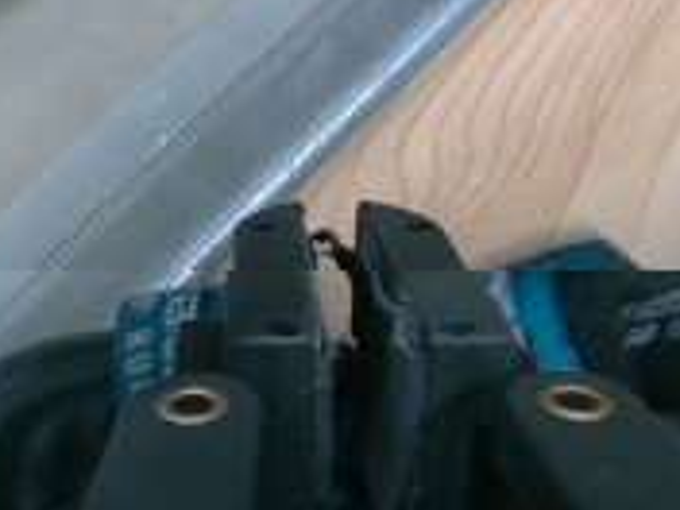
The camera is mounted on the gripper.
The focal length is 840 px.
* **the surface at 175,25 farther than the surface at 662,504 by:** 13.3 cm
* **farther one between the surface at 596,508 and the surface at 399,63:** the surface at 399,63
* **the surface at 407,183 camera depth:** 19.2 cm
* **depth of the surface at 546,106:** 20.1 cm
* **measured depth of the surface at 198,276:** 17.9 cm
